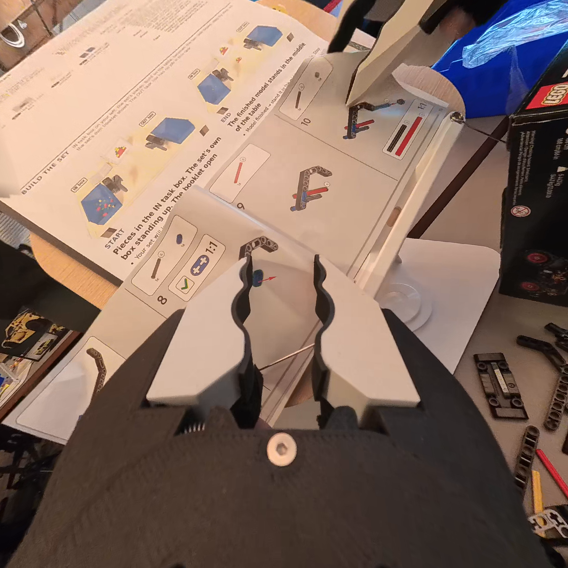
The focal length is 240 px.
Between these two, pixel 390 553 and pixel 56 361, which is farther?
pixel 56 361

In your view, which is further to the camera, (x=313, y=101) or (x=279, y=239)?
(x=313, y=101)

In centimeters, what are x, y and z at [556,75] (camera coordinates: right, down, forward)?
(16.3, -12.5, 14.3)

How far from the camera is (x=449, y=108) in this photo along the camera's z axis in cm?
20.1

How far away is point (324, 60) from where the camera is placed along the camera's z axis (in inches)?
8.21

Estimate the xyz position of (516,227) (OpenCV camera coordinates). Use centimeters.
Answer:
(18.9, -4.5, 19.3)

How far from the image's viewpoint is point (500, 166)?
1.148ft

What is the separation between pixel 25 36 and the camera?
408.1 centimetres

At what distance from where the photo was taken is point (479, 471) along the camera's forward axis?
49mm

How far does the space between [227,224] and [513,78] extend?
1.386 ft

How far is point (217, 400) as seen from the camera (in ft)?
0.218

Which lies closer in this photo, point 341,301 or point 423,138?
point 341,301

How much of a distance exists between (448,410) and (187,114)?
0.240 metres

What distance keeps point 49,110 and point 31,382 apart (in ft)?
5.497

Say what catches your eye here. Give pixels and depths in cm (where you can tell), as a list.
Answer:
- black Lego box (534, 184): 16.1 cm
- blue bin (480, 70)
- black plate (499, 385): 22.1 cm
- white stand (442, 276): 30.5 cm
- yellow axle (536, 494): 17.8 cm
- red axle (553, 471): 17.9 cm

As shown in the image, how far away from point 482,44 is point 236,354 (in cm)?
57.1

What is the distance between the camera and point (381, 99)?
0.661ft

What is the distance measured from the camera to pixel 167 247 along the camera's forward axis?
0.146m
